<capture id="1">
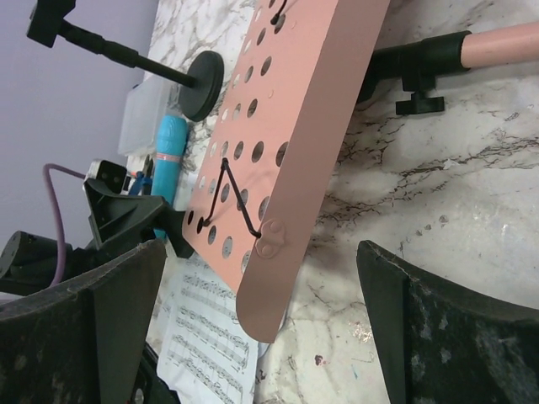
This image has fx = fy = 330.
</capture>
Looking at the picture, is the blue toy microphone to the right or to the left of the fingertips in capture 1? Left.
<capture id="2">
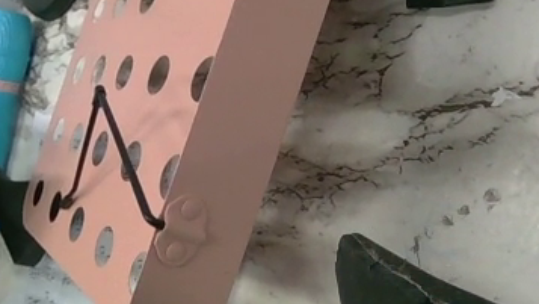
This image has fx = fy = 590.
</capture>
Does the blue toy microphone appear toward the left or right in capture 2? Left.
